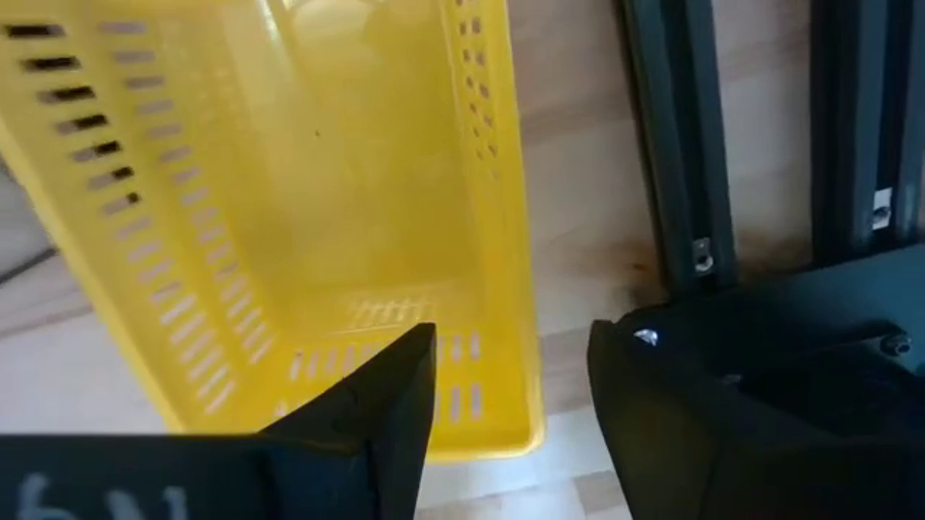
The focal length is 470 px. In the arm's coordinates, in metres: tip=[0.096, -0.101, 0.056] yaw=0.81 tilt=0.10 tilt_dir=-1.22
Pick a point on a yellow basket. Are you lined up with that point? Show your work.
Yellow basket: pixel (262, 145)
Spot straight below the gripper: (513, 317)
Error right in the image ≈ -0.085 m
Error up in the image ≈ 0.030 m
Image right, in the arm's axes = (cos(yaw), sin(yaw)) = (cos(0.81), sin(0.81)) = (0.689, 0.724)
Image up, in the arm's axes = (-sin(yaw), cos(yaw)) = (-0.724, 0.689)
Move = error right × image right + error up × image up = -0.085 × (0.689, 0.724) + 0.030 × (-0.724, 0.689) = (-0.080, -0.041) m
Target = tip + move = (0.096, -0.101) + (-0.080, -0.041) = (0.016, -0.142) m
Distance to move = √((-0.080)² + (-0.041)²) = 0.090 m
Lined up (within 0.02 m)? 0.090 ≥ 0.02, so no
